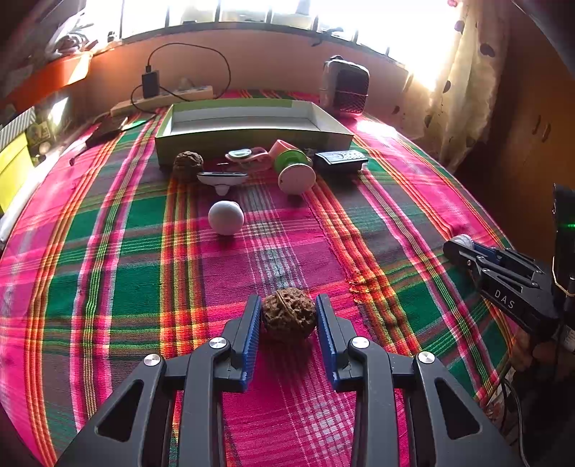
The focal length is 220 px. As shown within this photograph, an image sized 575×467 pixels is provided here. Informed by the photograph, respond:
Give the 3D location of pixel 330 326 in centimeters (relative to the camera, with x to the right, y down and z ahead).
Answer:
(1.8, 3.4, 8.6)

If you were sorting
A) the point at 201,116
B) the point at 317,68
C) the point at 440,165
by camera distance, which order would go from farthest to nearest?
the point at 317,68
the point at 440,165
the point at 201,116

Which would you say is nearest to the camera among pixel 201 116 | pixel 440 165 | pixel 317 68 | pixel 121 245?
pixel 121 245

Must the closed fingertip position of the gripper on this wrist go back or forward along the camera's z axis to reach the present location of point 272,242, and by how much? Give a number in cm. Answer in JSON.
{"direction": "forward", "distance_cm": 3.2}

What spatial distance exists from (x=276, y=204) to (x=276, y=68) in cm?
55.2

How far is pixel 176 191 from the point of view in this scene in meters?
0.18

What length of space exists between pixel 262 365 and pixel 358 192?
0.636ft

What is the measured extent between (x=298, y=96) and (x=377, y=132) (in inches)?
10.31

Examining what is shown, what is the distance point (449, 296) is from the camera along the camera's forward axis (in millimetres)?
152

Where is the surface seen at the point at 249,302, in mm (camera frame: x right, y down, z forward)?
(-19, 29, 107)

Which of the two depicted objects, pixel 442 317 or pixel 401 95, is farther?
pixel 401 95

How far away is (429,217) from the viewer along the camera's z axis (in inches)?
8.79

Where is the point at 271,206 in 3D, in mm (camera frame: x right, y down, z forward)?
(-14, -33, 189)

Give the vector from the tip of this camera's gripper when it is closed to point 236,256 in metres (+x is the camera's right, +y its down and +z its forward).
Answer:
(-0.035, -0.026, 0.019)

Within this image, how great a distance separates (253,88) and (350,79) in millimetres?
305

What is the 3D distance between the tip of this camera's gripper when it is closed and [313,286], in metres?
0.02

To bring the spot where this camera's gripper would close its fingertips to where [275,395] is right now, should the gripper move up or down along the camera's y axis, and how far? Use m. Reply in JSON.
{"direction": "down", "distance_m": 0.044}

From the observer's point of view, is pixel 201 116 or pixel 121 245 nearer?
pixel 121 245

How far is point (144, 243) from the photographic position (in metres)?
0.14

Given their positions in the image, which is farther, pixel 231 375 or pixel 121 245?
pixel 121 245

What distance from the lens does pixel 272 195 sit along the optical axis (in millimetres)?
199

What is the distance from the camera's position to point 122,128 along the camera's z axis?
271 mm

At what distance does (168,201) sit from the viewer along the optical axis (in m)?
0.17

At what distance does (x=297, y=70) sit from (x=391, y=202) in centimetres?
54.6

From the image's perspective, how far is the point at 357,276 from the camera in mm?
154

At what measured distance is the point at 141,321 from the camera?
108mm

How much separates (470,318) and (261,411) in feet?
0.60
